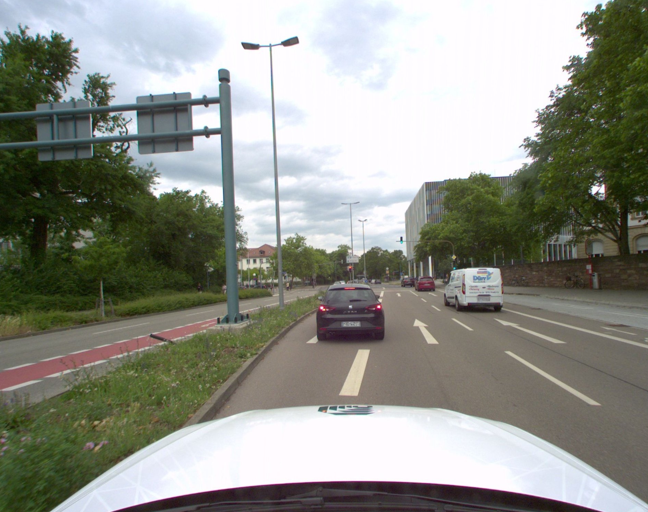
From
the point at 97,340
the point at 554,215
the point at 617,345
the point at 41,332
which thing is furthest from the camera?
the point at 554,215

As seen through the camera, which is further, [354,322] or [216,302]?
[216,302]

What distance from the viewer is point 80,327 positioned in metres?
15.9

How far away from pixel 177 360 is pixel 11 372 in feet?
12.8

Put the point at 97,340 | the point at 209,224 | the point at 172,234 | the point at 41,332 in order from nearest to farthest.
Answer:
1. the point at 97,340
2. the point at 41,332
3. the point at 172,234
4. the point at 209,224

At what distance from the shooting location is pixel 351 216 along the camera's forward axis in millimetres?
47938

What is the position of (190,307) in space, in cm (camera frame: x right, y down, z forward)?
(-973, 382, 2488)

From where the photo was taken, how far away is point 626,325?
31.8ft

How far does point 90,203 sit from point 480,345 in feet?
86.7

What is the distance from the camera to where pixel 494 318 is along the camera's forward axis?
12.2 m

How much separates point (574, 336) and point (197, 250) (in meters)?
36.2

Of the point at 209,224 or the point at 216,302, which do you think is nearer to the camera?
the point at 216,302

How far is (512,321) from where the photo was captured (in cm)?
1128

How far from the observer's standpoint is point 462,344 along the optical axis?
7.57m

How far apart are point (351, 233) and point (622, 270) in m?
31.3

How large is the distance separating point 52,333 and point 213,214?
38.8 meters

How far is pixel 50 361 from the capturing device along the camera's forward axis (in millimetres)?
7901

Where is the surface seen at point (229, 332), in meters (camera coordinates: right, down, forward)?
(-2.26, 1.85, 8.08)

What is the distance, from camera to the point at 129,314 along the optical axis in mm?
19431

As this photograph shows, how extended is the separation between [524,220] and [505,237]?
21572mm

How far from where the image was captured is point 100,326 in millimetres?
16060

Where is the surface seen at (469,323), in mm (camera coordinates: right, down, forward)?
(4930, 2264, 10892)

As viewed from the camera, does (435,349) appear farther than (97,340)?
No
